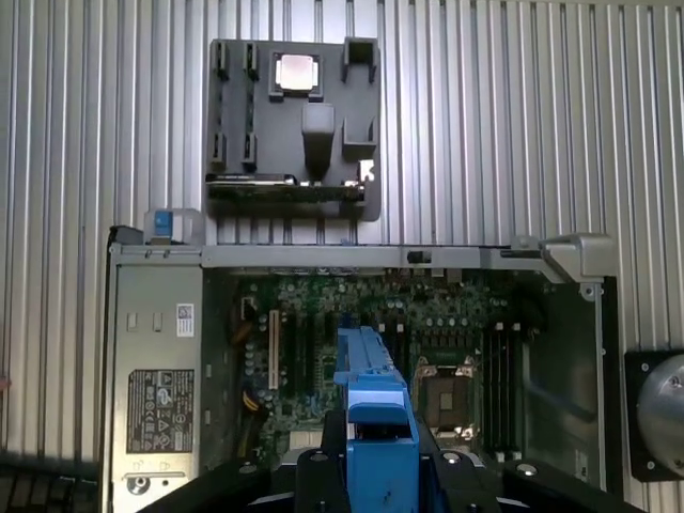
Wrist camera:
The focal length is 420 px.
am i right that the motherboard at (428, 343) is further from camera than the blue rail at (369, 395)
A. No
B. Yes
B. Yes

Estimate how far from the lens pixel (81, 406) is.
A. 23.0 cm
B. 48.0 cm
B. 48.0 cm

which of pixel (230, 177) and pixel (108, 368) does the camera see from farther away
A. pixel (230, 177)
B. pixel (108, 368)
A. pixel (230, 177)

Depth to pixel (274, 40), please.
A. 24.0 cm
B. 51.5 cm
B. 51.5 cm

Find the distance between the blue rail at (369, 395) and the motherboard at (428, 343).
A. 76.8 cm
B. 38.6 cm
B. 38.6 cm

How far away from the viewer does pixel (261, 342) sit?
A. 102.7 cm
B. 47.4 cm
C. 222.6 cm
B. 47.4 cm

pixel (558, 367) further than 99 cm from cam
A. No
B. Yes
A. No

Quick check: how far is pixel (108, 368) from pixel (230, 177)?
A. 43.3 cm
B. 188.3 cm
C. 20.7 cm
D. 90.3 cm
C. 20.7 cm

